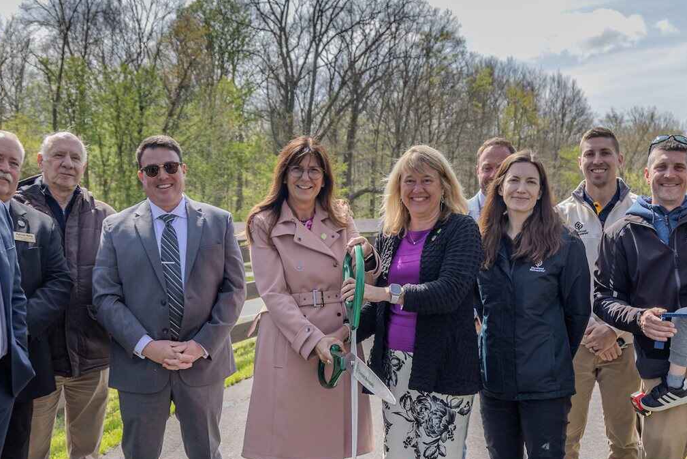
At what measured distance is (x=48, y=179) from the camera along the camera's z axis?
4.52 metres

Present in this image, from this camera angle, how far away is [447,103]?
158 ft

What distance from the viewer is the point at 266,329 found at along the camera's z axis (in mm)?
3880

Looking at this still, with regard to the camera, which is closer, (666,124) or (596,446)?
(596,446)

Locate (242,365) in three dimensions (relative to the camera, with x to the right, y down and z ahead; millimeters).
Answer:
(-1378, 1855, 10100)

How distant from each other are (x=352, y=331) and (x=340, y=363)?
21cm

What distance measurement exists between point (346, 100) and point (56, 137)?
119 feet

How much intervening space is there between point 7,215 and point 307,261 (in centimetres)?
147

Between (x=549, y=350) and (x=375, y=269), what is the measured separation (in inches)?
37.6

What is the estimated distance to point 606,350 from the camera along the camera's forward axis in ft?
13.3

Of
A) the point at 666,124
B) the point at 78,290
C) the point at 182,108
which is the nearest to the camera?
the point at 78,290

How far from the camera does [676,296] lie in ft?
11.9

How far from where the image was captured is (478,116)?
51943mm

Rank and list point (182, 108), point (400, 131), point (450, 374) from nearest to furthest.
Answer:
point (450, 374), point (182, 108), point (400, 131)

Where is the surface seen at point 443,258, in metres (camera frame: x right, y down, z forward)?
(0.49, 0.14, 3.61)

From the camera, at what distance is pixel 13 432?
12.9 feet

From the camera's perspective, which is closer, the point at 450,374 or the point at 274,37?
the point at 450,374

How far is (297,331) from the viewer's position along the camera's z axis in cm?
369

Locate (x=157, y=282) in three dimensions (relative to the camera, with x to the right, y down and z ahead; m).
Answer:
(-0.99, 0.29, 4.02)

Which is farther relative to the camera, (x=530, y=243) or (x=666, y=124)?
(x=666, y=124)

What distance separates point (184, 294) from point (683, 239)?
8.55 ft

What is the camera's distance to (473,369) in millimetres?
3609

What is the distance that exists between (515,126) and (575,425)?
5065cm
